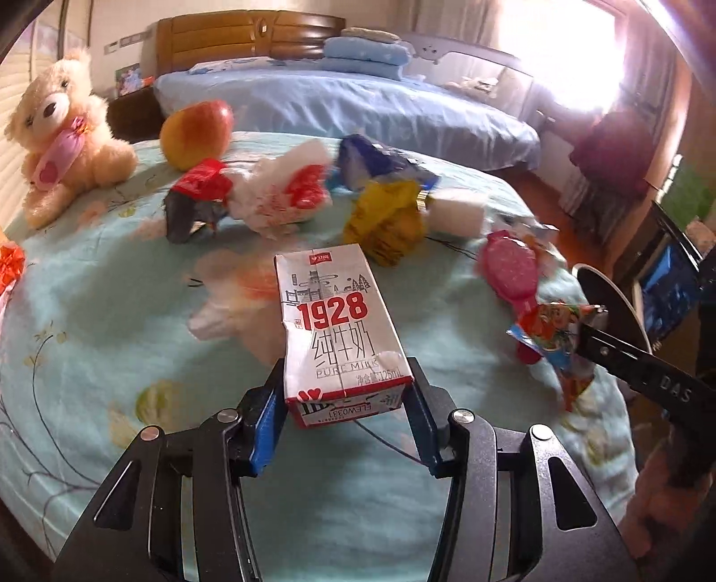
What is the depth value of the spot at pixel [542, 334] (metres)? 0.140 m
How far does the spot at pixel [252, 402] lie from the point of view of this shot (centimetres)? 8.5 cm
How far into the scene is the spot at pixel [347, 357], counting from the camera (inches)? 4.0 in
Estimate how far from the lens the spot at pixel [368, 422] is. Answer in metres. 0.120 m
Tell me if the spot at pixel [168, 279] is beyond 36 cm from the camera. No
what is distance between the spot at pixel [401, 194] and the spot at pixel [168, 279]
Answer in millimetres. 160 mm
